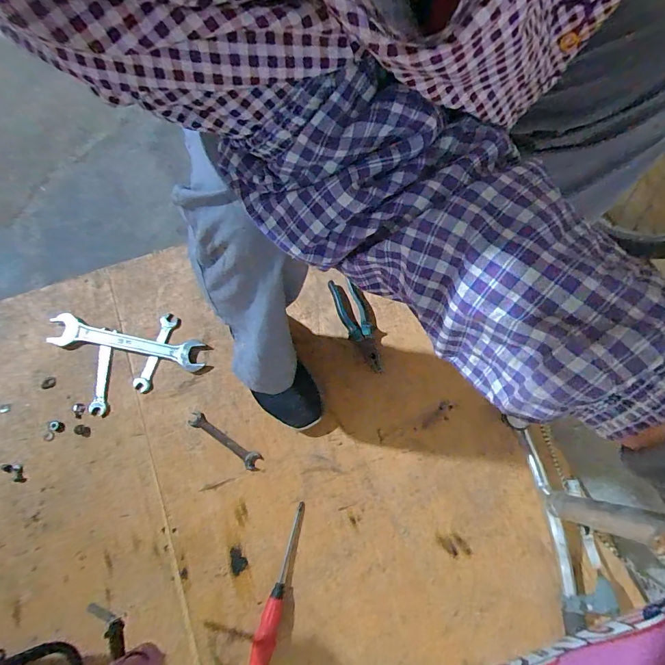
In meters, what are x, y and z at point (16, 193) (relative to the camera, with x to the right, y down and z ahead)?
(-0.702, -0.310, 0.843)

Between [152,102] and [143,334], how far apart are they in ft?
1.932

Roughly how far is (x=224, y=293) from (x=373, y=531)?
463 millimetres

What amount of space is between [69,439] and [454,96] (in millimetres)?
770

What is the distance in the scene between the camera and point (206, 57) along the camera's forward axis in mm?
157

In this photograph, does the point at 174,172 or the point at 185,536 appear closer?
the point at 185,536

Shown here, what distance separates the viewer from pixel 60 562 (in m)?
0.585

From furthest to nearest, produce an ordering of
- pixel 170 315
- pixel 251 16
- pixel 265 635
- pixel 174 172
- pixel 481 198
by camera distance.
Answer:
pixel 174 172 > pixel 170 315 > pixel 265 635 > pixel 481 198 > pixel 251 16

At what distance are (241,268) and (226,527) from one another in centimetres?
47.7

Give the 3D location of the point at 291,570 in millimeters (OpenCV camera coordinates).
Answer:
(-65, 372, 594)

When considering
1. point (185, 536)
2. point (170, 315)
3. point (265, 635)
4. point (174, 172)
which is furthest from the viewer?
point (174, 172)

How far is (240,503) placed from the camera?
24.53 inches

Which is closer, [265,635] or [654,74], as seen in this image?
[654,74]

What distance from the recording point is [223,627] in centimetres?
56.1

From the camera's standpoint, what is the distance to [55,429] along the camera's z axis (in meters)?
0.661

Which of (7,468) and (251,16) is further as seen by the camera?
(7,468)

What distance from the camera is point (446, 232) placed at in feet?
0.680

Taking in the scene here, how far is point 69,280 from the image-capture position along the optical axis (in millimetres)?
748

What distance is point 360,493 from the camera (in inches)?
24.71

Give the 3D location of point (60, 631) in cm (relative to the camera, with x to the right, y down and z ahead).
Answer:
(-40.0, 44.1, 55.8)

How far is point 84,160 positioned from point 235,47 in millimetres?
926

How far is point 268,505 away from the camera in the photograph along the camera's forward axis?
0.619m

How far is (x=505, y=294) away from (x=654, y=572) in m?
0.720
